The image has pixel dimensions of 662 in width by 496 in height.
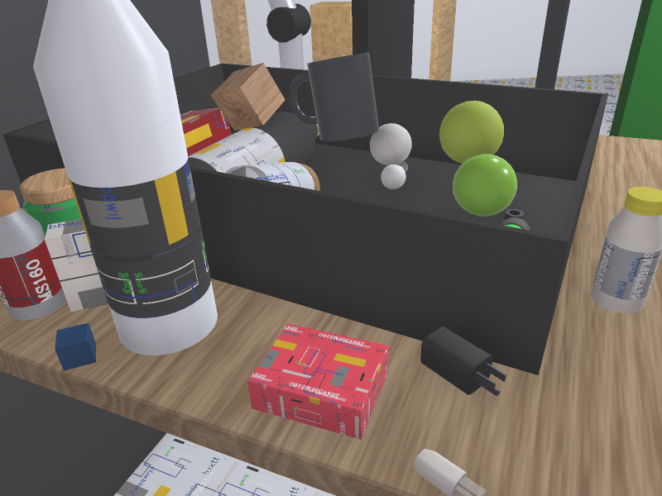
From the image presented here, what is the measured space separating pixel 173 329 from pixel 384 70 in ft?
4.541

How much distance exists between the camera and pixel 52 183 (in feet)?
1.662

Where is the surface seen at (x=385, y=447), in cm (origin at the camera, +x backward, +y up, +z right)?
(-35.4, -13.5, 3.7)

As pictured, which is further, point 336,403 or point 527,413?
point 527,413

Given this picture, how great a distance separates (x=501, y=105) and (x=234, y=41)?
2.269 metres

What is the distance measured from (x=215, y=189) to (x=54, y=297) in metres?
0.189

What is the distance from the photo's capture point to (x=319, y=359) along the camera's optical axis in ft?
1.274

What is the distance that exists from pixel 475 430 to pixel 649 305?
0.761ft

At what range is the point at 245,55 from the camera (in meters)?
2.716

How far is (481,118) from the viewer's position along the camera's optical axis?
61.0 centimetres

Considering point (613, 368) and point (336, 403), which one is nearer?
point (336, 403)

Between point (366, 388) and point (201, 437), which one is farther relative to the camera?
point (201, 437)

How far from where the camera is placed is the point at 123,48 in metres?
0.331

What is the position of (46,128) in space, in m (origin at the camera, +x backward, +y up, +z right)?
(-0.633, 0.145, -0.345)

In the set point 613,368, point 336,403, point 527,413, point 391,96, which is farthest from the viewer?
point 391,96

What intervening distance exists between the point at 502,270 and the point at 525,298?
0.027 m

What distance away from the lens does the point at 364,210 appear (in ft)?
1.343

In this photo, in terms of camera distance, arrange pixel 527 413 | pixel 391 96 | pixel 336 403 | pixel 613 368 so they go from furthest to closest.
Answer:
pixel 391 96
pixel 613 368
pixel 527 413
pixel 336 403

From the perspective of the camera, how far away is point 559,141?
0.692 meters

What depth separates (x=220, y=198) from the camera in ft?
1.570

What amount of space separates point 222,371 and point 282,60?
25.93 inches

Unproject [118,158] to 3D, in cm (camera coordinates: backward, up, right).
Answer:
(-35.3, 6.1, -14.4)

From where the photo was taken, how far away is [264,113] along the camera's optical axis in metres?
0.658
